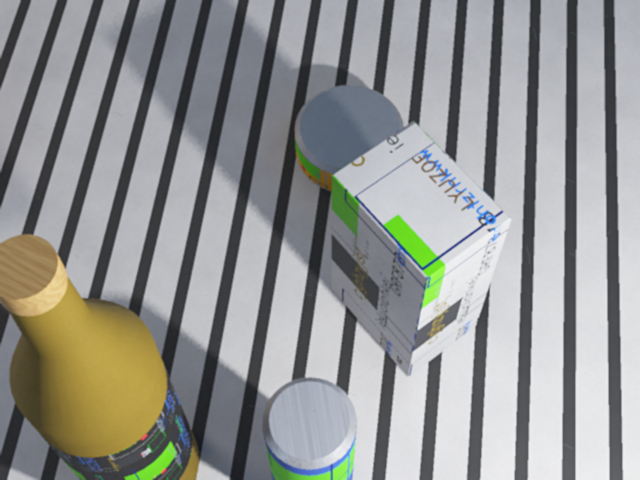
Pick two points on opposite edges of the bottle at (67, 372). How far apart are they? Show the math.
True size: about 7.4 cm
Edges: (13, 396), (152, 337)
Size in pixels = sqrt((152 - 13)^2 + (396 - 337)^2) = 151 px
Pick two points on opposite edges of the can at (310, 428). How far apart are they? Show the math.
True size: about 5.2 cm
Edges: (263, 428), (356, 428)
Size in pixels = 356 - 263 = 93 px
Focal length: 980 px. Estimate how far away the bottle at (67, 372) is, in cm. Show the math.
Distance = focal length * true size / size in pixels = 980 * 7.4 / 151 = 48.0 cm
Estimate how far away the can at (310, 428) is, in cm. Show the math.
Distance = focal length * true size / size in pixels = 980 * 5.2 / 93 = 54.8 cm
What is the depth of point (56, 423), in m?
0.48
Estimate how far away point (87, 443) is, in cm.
49.8
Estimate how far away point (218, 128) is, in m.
0.80
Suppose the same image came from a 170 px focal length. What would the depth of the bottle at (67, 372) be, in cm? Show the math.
Distance = focal length * true size / size in pixels = 170 * 7.4 / 151 = 8.3 cm
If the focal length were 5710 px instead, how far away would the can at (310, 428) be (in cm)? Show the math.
Distance = focal length * true size / size in pixels = 5710 * 5.2 / 93 = 319.3 cm
